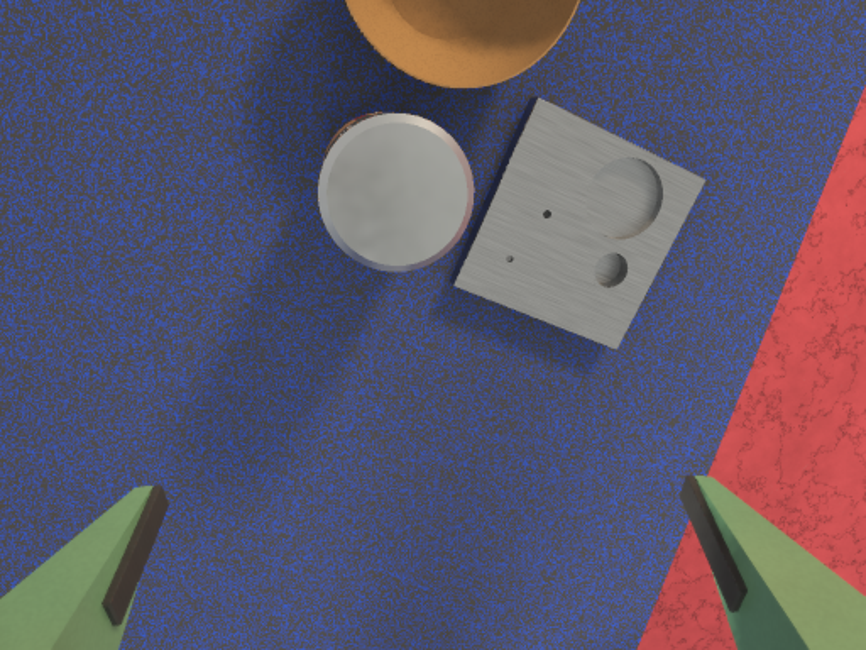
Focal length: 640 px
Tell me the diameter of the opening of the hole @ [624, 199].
roughly 53 mm

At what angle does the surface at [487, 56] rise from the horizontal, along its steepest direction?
roughly 52 degrees

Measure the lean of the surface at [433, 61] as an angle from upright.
roughly 39 degrees

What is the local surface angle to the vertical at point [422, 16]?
roughly 90 degrees

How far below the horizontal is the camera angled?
roughly 70 degrees

